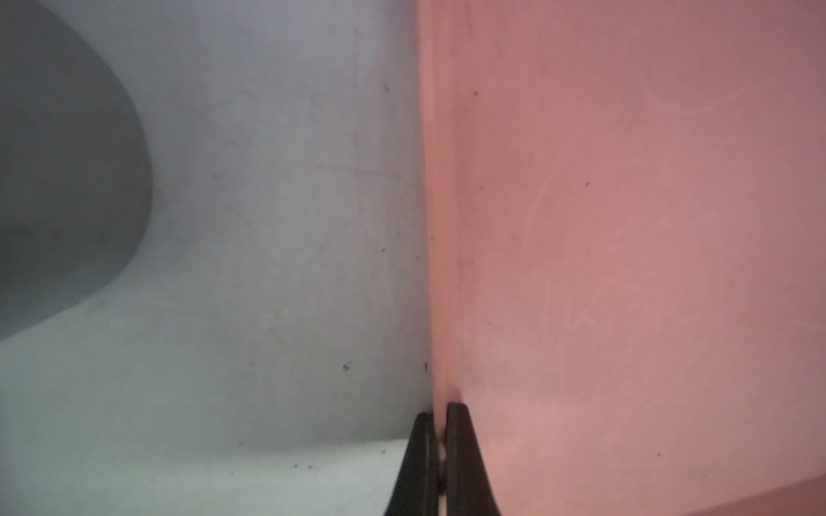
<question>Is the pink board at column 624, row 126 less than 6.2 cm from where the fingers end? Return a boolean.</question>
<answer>False</answer>
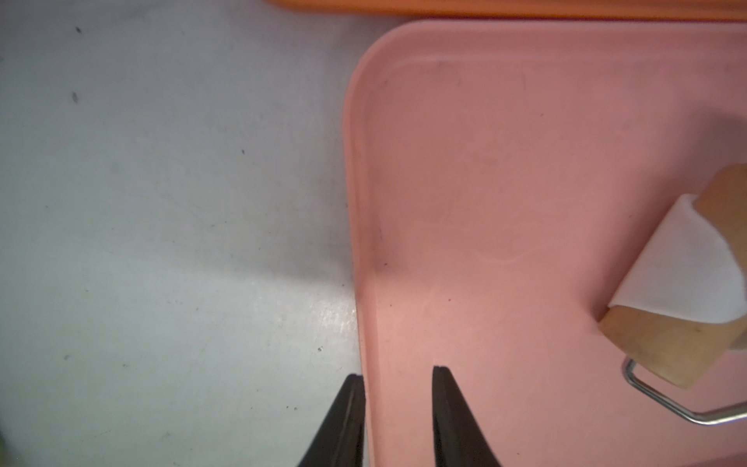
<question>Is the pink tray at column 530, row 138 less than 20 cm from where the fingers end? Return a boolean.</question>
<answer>True</answer>
